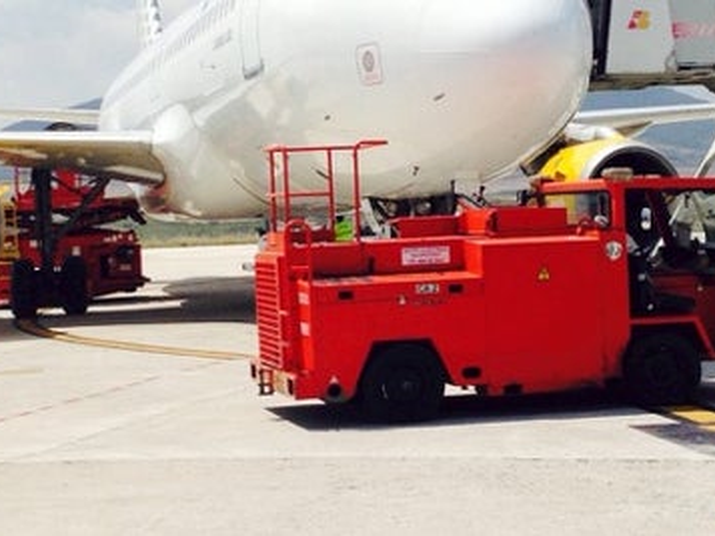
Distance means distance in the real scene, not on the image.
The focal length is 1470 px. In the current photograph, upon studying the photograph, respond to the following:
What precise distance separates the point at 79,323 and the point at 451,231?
11145 millimetres

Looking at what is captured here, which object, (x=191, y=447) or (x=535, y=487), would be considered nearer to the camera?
(x=535, y=487)

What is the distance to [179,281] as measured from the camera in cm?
3400

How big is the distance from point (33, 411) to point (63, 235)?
1180 cm

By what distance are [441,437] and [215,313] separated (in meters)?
12.9

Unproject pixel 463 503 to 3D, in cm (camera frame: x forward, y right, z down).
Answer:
(719, 52, 115)

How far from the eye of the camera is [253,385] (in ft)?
40.8

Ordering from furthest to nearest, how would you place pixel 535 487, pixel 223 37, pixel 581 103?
1. pixel 223 37
2. pixel 581 103
3. pixel 535 487

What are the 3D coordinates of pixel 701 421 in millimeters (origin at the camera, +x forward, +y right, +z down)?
(9598, 2260, 1006)

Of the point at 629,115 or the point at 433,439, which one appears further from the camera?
the point at 629,115

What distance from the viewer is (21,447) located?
9601mm

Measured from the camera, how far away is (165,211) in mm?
23057

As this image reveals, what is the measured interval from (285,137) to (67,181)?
44.7ft

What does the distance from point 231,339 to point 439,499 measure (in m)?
10.1

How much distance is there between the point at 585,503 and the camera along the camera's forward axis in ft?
23.1

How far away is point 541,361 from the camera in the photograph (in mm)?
10114

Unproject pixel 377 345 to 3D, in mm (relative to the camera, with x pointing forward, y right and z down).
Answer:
(9940, 135, 520)

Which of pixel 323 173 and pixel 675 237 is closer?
pixel 675 237

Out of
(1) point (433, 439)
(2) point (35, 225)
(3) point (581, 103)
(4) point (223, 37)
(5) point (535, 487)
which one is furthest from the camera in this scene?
(2) point (35, 225)

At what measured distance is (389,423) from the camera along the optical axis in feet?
32.6

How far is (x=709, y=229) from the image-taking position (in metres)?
10.9

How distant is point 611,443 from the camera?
881 cm

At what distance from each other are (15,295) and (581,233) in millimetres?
13708
